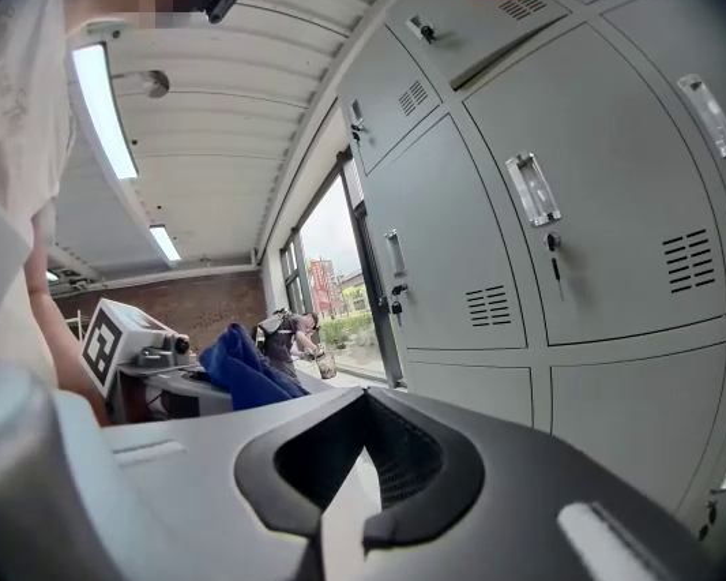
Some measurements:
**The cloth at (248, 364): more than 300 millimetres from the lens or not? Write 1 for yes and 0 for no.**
0

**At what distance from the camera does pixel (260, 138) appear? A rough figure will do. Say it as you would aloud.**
one thousand six hundred fifty-two millimetres

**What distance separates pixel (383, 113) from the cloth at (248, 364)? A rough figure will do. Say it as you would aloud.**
five hundred seventy-eight millimetres

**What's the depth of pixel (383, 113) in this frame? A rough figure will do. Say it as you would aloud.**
four hundred fourteen millimetres

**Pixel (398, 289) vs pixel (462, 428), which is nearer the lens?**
pixel (462, 428)

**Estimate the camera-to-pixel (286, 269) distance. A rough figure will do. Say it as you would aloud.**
three thousand eight hundred sixty-two millimetres

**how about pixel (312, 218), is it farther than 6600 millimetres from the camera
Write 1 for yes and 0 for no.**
0

